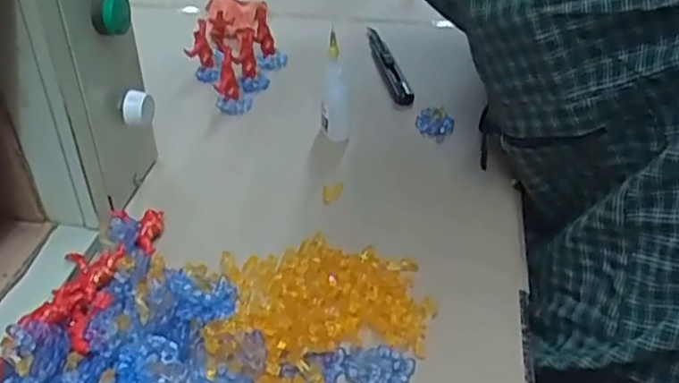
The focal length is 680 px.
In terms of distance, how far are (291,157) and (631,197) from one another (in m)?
0.292

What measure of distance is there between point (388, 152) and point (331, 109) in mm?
59

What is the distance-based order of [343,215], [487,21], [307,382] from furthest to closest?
[343,215] > [487,21] > [307,382]

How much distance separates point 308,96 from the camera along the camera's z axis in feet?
1.850

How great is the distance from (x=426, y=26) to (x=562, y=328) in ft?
1.240

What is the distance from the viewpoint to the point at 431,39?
710 mm

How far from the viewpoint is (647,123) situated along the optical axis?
400 millimetres

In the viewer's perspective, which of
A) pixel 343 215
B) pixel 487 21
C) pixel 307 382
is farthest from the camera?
pixel 343 215

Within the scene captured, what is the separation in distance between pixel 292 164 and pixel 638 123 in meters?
0.296

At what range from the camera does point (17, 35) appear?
0.388 metres

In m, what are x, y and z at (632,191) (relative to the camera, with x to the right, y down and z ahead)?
(0.174, 0.000, 0.406)

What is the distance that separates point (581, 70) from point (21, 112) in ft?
1.111

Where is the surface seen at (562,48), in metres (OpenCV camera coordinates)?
(0.131, -0.083, 0.399)

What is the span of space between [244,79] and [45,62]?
0.259m

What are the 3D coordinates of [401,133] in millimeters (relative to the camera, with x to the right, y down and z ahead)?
(53, -49, 577)

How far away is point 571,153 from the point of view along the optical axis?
44.8 cm

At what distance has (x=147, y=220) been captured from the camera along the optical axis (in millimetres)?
474

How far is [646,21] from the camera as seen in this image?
1.211ft

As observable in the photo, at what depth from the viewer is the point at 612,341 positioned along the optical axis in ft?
1.415

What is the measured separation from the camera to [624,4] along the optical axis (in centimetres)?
36.6

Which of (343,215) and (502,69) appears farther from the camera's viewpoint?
(343,215)

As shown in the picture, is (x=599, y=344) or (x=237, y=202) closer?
(x=599, y=344)

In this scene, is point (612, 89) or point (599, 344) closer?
point (612, 89)
